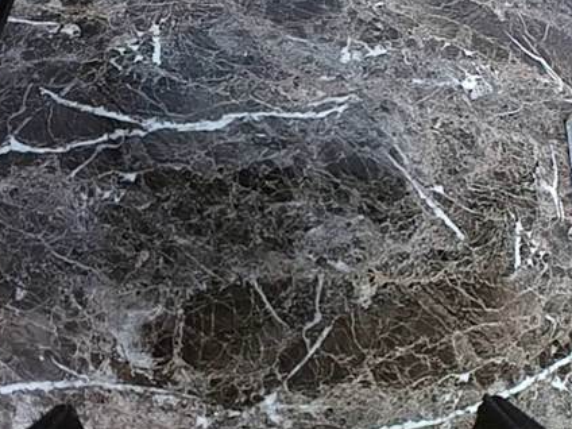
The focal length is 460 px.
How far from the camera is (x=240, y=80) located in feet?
1.07

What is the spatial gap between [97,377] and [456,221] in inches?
10.61

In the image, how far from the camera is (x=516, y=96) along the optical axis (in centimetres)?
38.2

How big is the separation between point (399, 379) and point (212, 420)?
12.4 centimetres

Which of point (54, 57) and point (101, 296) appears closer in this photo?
point (101, 296)

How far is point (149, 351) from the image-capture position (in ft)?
0.87

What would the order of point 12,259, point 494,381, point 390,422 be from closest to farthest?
point 12,259 < point 390,422 < point 494,381

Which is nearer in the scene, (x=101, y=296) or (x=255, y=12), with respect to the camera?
(x=101, y=296)

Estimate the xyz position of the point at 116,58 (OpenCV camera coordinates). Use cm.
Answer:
(-12.5, -11.4, 31.3)

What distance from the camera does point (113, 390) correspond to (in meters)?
0.25

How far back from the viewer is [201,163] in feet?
1.00

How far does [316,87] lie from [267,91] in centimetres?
3.8

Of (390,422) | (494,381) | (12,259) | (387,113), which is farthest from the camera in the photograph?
(387,113)

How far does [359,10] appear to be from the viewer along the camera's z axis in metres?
0.37

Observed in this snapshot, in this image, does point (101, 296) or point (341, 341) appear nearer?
point (101, 296)

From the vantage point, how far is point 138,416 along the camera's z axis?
0.829ft

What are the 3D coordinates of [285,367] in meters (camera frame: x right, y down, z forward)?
(0.000, 0.096, 0.279)

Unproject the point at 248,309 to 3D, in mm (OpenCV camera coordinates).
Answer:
(-23, 59, 284)

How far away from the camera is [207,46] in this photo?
330mm

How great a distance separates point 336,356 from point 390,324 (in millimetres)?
43

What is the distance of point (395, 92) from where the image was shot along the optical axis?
0.35 metres

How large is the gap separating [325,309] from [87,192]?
0.567 ft

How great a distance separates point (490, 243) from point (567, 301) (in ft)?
0.30
